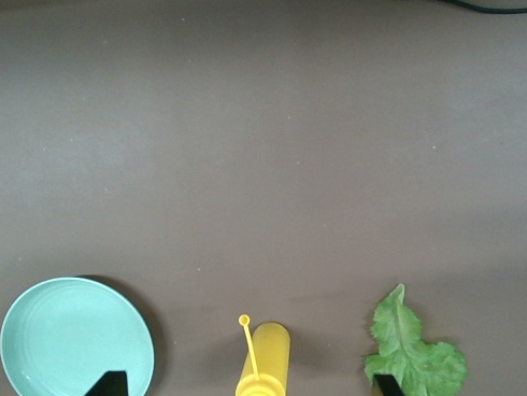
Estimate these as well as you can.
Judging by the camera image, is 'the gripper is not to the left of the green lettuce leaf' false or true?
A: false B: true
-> A: false
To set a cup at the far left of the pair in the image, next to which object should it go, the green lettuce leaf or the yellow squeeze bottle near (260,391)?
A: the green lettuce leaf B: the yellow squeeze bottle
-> B: the yellow squeeze bottle
